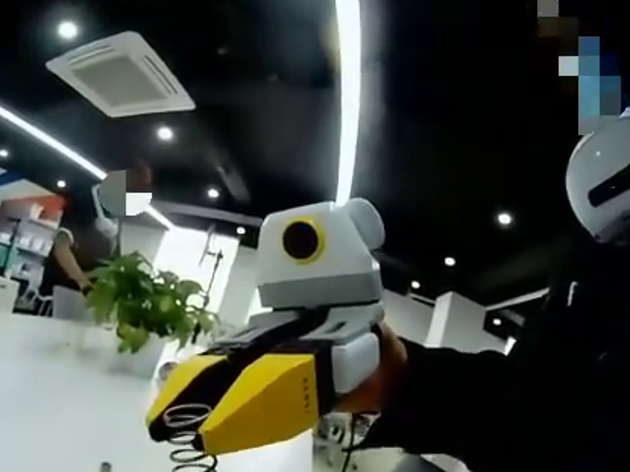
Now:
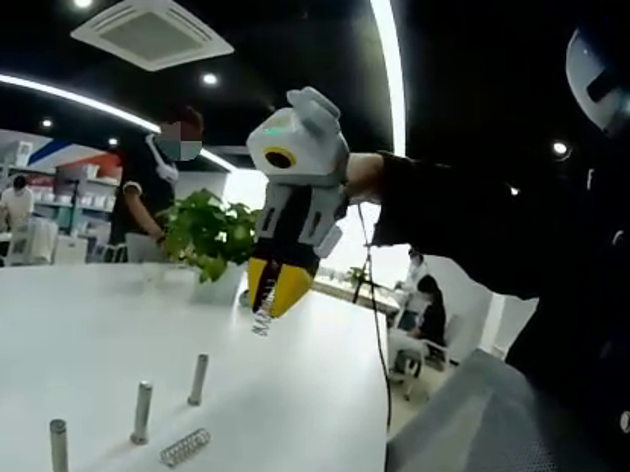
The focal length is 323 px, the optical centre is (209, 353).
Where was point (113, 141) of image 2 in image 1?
[61, 184]
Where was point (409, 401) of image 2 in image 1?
[331, 467]
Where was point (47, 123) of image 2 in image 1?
[3, 153]
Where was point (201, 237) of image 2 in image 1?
[125, 304]
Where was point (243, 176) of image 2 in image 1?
[180, 236]
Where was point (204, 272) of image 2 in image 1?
[124, 342]
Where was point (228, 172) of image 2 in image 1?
[166, 230]
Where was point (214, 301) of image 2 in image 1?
[132, 372]
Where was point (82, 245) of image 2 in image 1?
[13, 287]
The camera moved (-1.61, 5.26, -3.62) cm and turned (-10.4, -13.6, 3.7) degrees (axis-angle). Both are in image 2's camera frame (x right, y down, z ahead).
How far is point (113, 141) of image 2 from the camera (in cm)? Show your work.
Match in image 1: (61, 184)
Lens distortion: too large to triangulate
Depth by eye ≈ 430.7 cm
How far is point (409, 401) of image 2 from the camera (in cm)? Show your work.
Match in image 1: (331, 467)
Lens distortion: too large to triangulate
Depth by eye ≈ 275.9 cm
